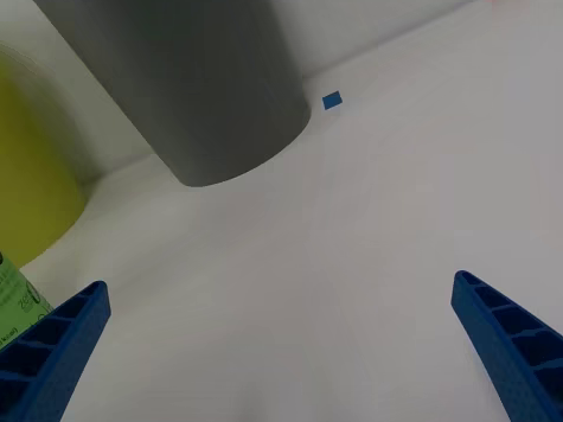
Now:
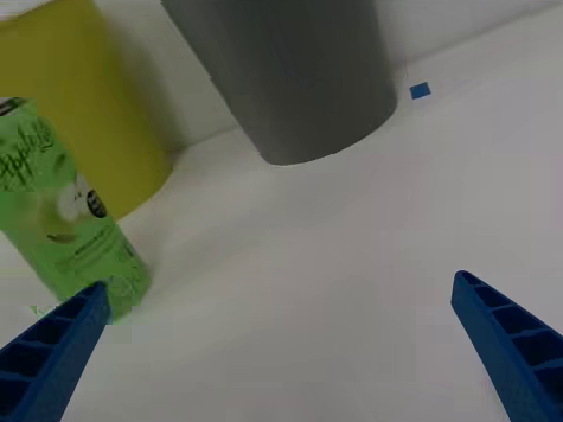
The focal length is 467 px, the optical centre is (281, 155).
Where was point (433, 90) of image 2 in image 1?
[344, 98]
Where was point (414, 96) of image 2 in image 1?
[326, 106]
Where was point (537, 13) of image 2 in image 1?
[433, 18]
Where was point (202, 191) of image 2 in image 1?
[118, 222]
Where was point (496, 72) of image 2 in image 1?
[399, 76]
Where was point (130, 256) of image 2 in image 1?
[36, 303]
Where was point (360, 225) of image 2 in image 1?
[278, 241]
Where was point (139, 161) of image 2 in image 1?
[47, 197]
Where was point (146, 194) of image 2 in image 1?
[58, 232]
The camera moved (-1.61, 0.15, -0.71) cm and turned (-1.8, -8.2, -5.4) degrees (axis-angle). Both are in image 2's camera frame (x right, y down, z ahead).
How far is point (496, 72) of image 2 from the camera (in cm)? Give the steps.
Match in image 1: (399, 76)
Lens distortion: small
Without the rotation = (399, 76) rotated by (1.8, 8.2, 5.4) degrees = (482, 72)
Parallax in x = 482 − 496 = -14 px
Pixels from centre = 482 − 281 = 201 px
Depth = (focal length × move right − pixels from centre × move ahead) ÷ parallax = (467 × (-1.61) − 201 × (-0.71)) ÷ (-14) = (-751.87 − (-142.71)) ÷ (-14) = -609.16 ÷ (-14) = 43.5 cm
